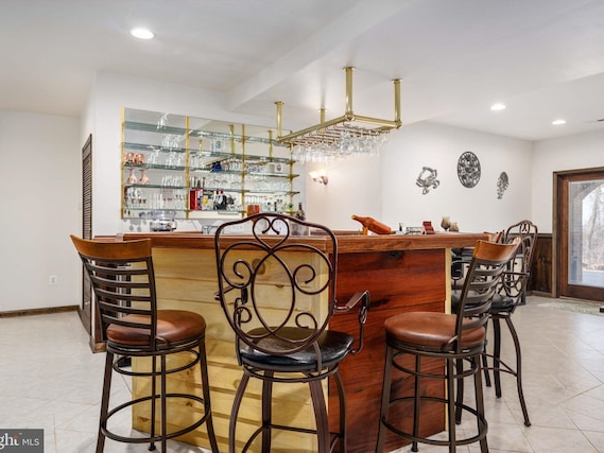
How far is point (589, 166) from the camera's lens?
6.52m

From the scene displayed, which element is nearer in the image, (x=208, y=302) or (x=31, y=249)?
(x=208, y=302)

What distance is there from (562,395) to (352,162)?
393 centimetres

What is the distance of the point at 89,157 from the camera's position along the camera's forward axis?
4446 mm

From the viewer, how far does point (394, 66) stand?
3.26 metres

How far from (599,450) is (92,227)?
4.14 m

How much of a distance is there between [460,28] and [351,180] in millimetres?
3509

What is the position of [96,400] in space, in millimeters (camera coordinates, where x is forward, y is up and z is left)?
(2844, -1167, 1379)

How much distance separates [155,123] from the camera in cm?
426

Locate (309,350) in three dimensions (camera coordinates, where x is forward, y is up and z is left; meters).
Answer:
(1.51, -0.45, -0.03)

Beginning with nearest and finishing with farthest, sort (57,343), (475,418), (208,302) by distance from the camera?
(208,302) → (475,418) → (57,343)

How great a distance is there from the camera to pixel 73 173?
588 cm

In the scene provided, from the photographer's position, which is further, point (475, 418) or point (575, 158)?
point (575, 158)

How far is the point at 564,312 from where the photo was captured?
5.69 metres

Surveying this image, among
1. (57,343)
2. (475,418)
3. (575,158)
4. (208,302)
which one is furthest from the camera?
(575,158)

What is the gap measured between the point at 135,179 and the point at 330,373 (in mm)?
3293

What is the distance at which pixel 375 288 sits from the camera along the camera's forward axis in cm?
203

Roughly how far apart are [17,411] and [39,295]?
3.48 metres

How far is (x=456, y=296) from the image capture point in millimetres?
2612

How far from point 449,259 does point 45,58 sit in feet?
12.3

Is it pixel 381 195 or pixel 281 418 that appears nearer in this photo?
pixel 281 418

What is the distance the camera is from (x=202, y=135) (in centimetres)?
451

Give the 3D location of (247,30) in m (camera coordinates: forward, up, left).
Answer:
(3.09, 1.44, 0.40)
